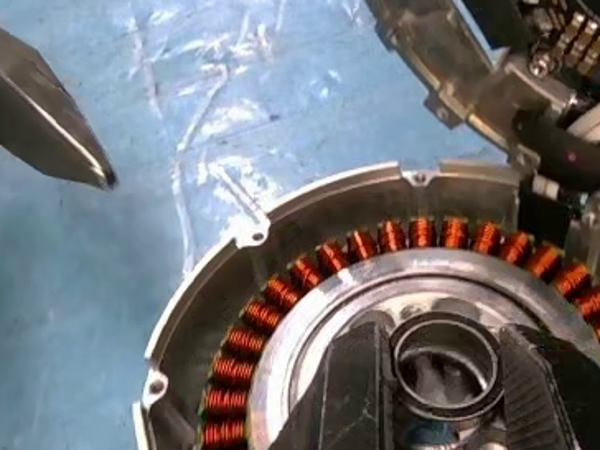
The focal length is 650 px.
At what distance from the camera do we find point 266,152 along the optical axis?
200mm

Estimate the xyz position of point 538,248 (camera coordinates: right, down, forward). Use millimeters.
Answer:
(45, 4, 118)

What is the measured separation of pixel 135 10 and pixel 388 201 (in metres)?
0.185

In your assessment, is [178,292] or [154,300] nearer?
[178,292]

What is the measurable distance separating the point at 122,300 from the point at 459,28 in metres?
0.109

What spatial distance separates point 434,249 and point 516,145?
2.4 cm

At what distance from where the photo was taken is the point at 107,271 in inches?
7.04

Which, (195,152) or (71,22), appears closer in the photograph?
(195,152)

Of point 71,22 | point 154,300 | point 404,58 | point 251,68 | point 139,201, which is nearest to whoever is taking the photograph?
point 404,58

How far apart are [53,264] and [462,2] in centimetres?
13.1

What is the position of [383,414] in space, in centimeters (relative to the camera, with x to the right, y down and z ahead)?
(1.0, 2.2, 7.3)

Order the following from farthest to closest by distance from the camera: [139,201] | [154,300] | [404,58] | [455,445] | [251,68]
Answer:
[251,68] → [139,201] → [154,300] → [404,58] → [455,445]

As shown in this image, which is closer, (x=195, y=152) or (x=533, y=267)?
(x=533, y=267)

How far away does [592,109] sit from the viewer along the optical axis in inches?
3.95

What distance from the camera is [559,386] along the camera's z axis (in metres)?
0.072

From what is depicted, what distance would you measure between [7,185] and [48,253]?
38mm

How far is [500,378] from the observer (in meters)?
0.093

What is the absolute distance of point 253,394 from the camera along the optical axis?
0.108 meters

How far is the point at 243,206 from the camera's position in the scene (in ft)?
0.605

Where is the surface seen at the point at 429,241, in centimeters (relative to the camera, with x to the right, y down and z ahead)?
(2.5, 0.3, 12.2)

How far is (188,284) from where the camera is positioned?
117 mm

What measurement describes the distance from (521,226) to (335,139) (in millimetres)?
87

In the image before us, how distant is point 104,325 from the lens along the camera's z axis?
0.166 metres
